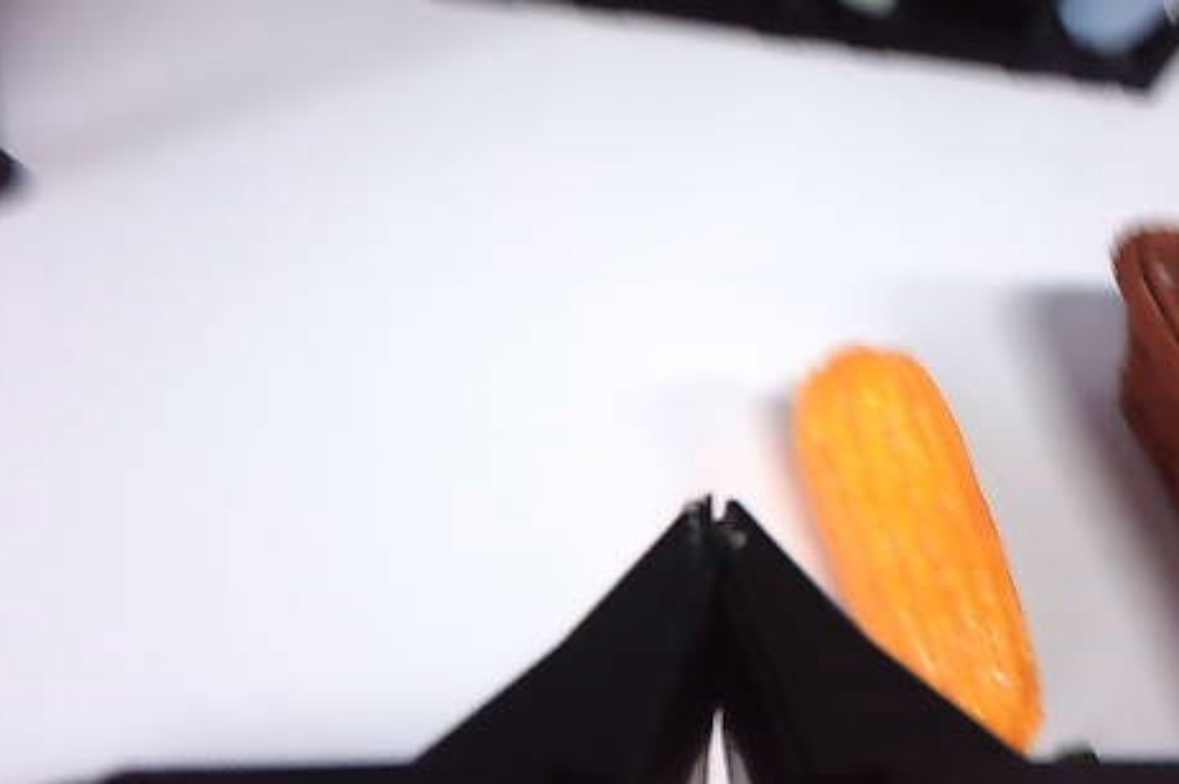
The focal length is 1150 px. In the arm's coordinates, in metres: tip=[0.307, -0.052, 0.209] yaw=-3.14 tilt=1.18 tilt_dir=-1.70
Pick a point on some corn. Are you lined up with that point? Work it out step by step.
Corn: at (912, 538)
Spot straight below the gripper: below the image
Offset right in the image ≈ 0.103 m
Offset up in the image ≈ 0.114 m
Image right, in the arm's axes = (cos(yaw), sin(yaw)) = (cos(-3.14), sin(-3.14)) = (-1.000, -0.002)
Image up, in the arm's axes = (-sin(yaw), cos(yaw)) = (0.002, -1.000)
Move = offset right × image right + offset up × image up = 0.103 × (-1.000, -0.002) + 0.114 × (0.002, -1.000) = (-0.103, -0.114) m
Goal = tip + move = (0.307, -0.052) + (-0.103, -0.114) = (0.204, -0.166) m
Length of the move = √((-0.103)² + (-0.114)²) = 0.154 m
Lined up (within 0.02 m)? 0.154 ≥ 0.02, so no
